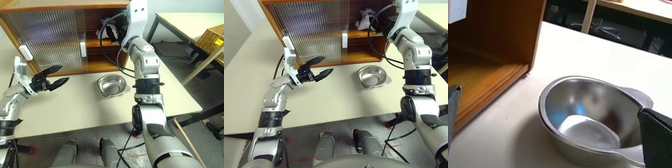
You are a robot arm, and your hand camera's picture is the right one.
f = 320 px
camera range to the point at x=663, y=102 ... 19.7in.
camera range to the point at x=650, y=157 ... 4.1in.
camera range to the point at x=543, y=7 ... 16.7in.
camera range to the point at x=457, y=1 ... 8.1in.
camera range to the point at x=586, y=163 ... 12.6in.
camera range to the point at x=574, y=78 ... 15.4in.
